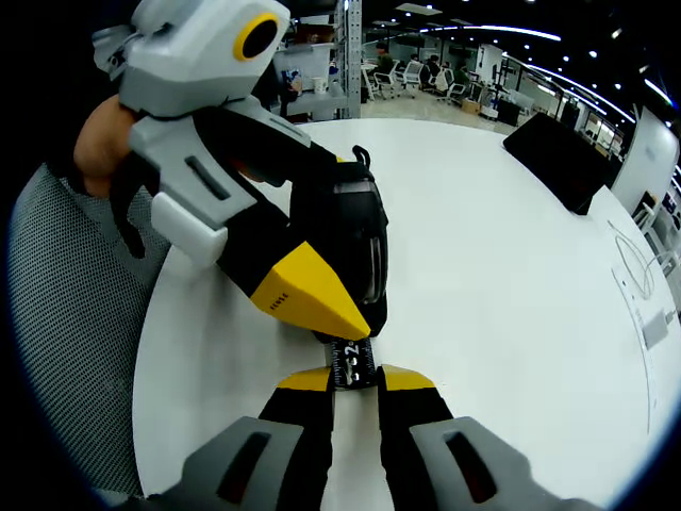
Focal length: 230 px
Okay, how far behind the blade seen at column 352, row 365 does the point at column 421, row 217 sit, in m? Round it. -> approx. 0.10 meters
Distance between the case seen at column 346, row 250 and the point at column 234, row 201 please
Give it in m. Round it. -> approx. 0.05 meters
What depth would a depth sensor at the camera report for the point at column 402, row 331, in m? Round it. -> approx. 0.14 meters
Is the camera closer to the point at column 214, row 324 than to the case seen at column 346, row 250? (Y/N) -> N
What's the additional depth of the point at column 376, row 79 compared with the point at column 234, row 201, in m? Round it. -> approx. 3.25 meters
